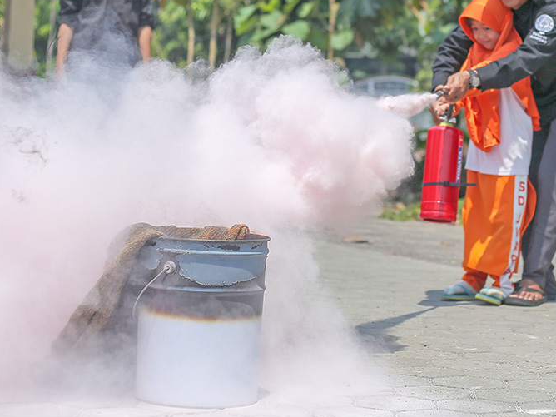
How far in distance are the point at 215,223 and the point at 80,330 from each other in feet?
2.49

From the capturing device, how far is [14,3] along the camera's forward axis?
9959 mm

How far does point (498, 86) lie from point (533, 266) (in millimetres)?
1288

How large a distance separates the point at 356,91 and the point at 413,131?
376 millimetres

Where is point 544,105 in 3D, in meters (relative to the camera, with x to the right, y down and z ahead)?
(1.71, -0.66, 5.65)

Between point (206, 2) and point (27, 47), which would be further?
point (206, 2)

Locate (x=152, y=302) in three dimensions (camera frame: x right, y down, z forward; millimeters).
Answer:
(-459, 344, 3237)

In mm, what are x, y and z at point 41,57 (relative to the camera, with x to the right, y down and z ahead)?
(-11058, -7071, 40906)

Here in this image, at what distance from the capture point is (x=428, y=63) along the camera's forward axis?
2114 cm

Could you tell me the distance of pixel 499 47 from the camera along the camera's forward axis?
5409mm

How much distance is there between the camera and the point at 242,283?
3208 mm

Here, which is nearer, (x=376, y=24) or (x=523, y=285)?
(x=523, y=285)

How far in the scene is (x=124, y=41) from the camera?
5854 mm

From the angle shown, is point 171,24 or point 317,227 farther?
point 171,24

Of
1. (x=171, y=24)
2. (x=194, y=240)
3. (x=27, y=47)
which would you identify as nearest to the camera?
(x=194, y=240)

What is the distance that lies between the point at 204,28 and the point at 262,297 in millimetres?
27481

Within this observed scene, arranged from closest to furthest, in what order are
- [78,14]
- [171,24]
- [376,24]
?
[78,14] → [376,24] → [171,24]

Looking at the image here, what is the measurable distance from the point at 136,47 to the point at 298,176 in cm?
275

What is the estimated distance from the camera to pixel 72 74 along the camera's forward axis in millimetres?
4203

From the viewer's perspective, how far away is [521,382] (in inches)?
147

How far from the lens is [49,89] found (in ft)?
12.7

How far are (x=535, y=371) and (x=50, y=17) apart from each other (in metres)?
36.2

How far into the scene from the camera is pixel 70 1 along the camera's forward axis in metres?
6.02
